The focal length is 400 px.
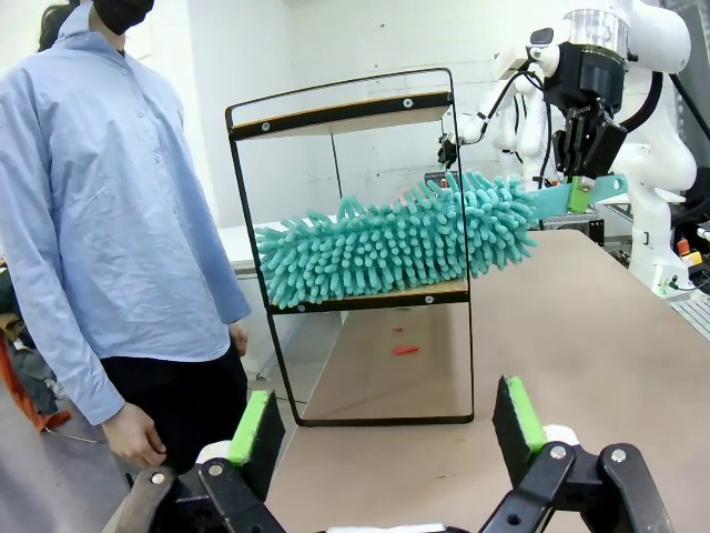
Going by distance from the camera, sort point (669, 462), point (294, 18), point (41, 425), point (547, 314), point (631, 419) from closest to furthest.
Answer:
point (669, 462)
point (631, 419)
point (547, 314)
point (41, 425)
point (294, 18)

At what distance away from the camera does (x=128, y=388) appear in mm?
562

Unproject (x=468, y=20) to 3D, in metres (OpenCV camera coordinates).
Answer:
(1.021, -2.266, 3.025)

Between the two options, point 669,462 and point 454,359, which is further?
point 454,359

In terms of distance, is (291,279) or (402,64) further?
(402,64)

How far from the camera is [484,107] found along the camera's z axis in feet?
6.174

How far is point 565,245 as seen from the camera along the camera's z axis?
36.76 inches

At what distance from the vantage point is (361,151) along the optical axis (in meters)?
3.552

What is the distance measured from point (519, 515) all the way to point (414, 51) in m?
3.758

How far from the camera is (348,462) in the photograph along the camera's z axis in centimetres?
38.7

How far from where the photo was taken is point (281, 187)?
2.849 meters

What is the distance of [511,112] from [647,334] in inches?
96.75

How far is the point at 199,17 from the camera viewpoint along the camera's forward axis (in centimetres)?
175.7

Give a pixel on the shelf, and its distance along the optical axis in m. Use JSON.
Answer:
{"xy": [345, 114], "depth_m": 0.329}

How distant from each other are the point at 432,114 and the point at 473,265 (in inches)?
5.94

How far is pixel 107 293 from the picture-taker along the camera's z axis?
0.520 metres

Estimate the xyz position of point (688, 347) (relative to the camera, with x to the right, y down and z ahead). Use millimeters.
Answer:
(491, 109, 439)

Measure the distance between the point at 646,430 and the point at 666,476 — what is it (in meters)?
0.072
